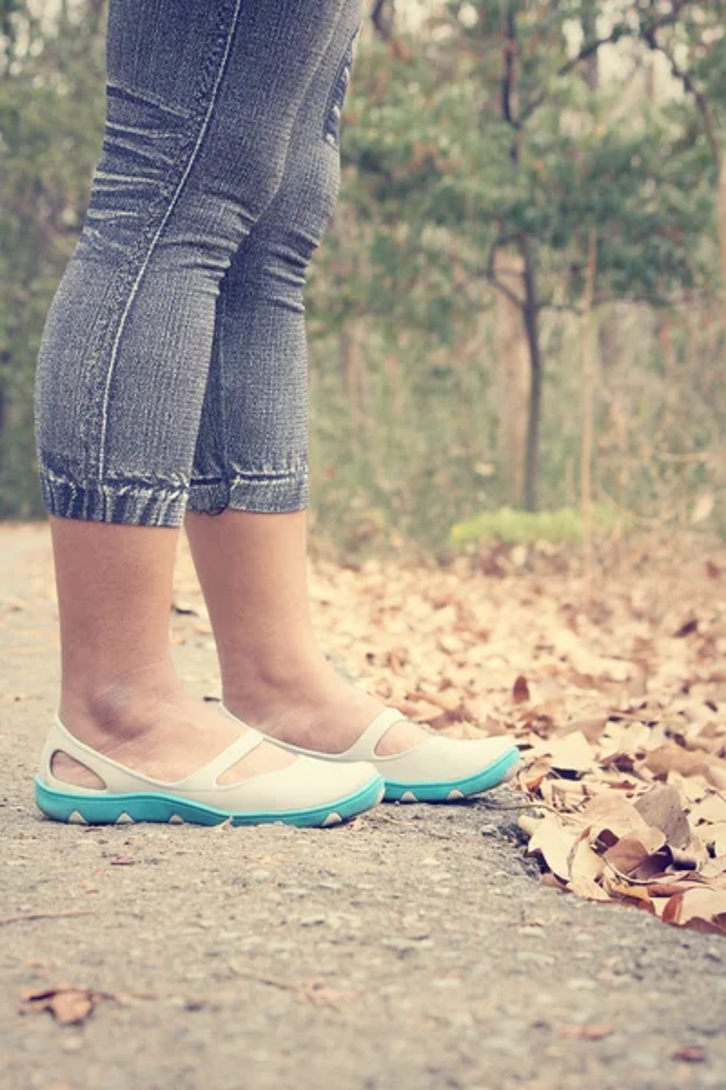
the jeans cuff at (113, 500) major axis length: 0.3 ft
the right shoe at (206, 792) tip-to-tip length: 0.8 ft
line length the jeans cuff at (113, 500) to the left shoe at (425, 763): 1.2 ft
